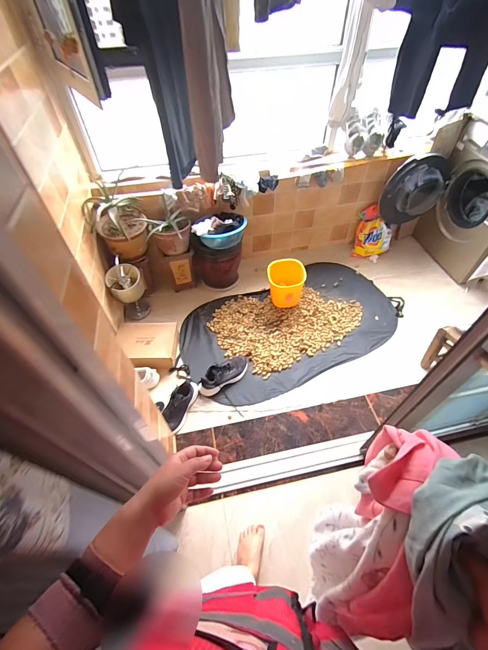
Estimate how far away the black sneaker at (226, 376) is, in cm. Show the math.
Edge pixels: (199, 388), (247, 360)
True size across the view ≈ 29.6 cm
Apparent size = √((247 - 199)² + (388 - 360)²) = 56 px
Focal length ≈ 300 px
Distance = focal length · true size / apparent size = 300 · 29.6 / 56 = 158.6 cm
